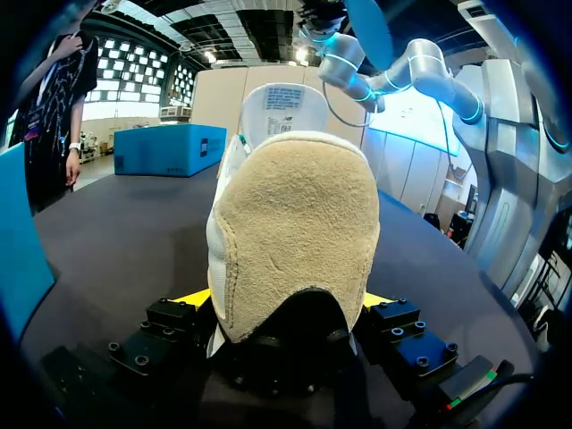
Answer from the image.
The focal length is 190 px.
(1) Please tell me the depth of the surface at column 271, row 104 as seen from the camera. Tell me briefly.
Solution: The surface at column 271, row 104 lies at roughly 134 mm from the camera.
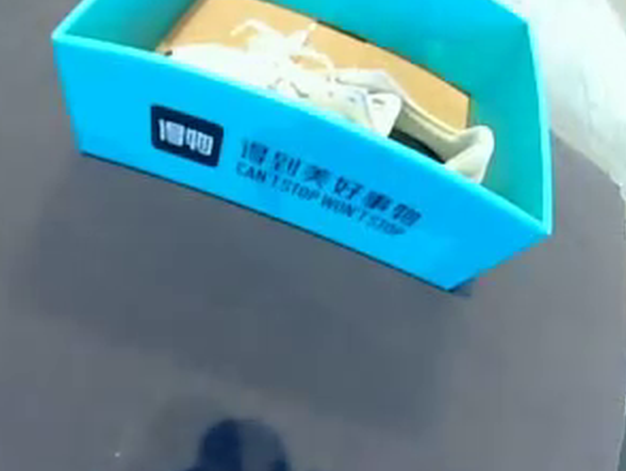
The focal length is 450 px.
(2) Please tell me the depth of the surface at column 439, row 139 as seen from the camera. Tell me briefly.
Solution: The surface at column 439, row 139 lies at roughly 376 mm from the camera.
